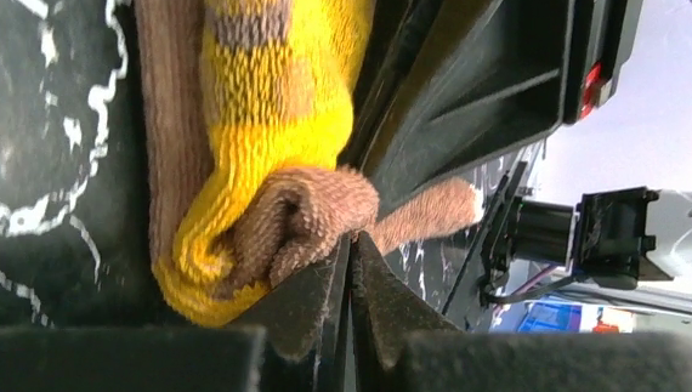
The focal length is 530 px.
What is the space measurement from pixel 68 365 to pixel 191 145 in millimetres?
73

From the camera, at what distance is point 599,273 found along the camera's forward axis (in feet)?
1.571

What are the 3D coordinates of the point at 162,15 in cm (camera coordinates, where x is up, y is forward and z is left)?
(3.3, 9.5, 3.3)

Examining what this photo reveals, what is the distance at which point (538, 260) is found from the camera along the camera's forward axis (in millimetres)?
522

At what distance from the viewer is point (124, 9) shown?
9.6 cm

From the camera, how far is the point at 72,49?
3.46 inches

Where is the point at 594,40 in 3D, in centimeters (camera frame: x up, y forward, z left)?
(4.7, 15.6, -7.6)

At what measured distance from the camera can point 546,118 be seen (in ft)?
0.573

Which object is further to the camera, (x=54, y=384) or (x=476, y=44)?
(x=476, y=44)

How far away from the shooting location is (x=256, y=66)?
9.5cm

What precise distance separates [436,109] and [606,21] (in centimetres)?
6.0

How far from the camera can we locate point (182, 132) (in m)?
0.101

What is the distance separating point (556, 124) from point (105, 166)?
141mm

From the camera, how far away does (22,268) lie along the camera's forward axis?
0.086m

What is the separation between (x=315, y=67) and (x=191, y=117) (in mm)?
28

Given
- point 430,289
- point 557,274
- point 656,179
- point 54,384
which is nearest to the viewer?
point 54,384

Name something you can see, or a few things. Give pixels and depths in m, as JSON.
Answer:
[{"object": "brown towel", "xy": [176, 64], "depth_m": 0.097}]

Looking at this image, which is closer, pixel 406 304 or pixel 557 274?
pixel 406 304
